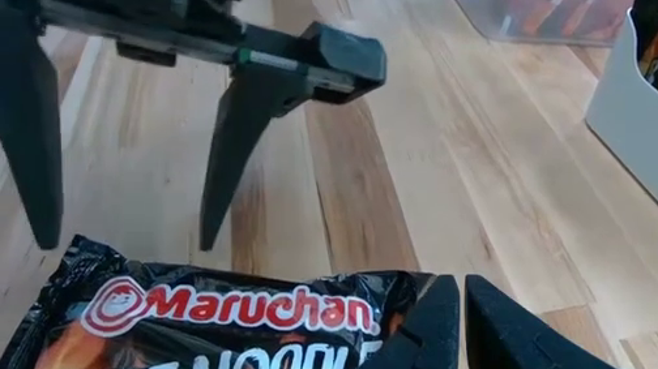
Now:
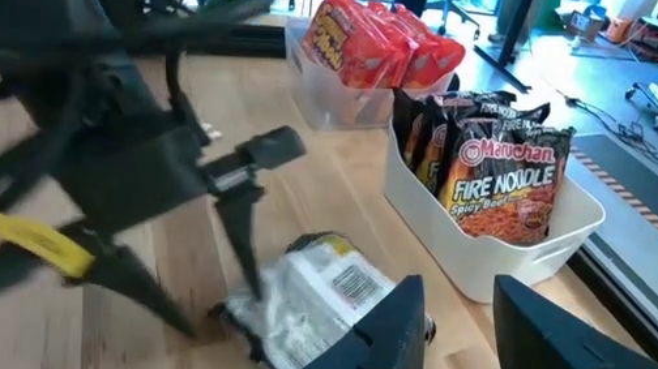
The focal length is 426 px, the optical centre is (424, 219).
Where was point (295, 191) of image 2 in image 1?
[475, 108]
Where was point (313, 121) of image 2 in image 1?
[483, 28]
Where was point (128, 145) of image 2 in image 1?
moved
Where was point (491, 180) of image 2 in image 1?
out of view
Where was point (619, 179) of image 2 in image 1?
out of view
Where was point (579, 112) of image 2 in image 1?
out of view
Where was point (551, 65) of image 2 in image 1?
out of view
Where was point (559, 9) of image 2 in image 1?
out of view
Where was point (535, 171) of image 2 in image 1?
out of view
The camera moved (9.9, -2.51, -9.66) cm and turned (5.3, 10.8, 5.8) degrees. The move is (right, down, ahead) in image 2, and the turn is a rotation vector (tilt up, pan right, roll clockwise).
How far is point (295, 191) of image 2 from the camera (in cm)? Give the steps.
Same point in image 1: (475, 108)
Lens distortion: small
Without the rotation = (475, 108) rotated by (-5.3, -10.8, -5.8) degrees = (385, 149)
Disparity in x = 385 - 295 = 90 px
Pixels from centre = 385 - 424 = -39 px
Depth = (focal length × move right - pixels from centre × move ahead) / disparity = (426 × 9.9 - (-39) × (-9.66)) / 90 = (4217.4 - 376.74) / 90 = 3840.66 / 90 = 42.7 cm
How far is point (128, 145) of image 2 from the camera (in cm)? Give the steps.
Same point in image 1: it moved, so can't triangulate
Depth ≈ 21.3 cm
